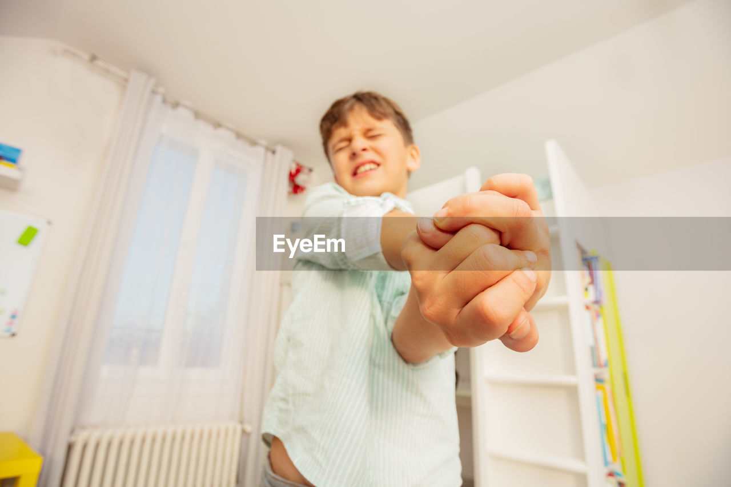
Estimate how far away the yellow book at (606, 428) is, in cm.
113.7
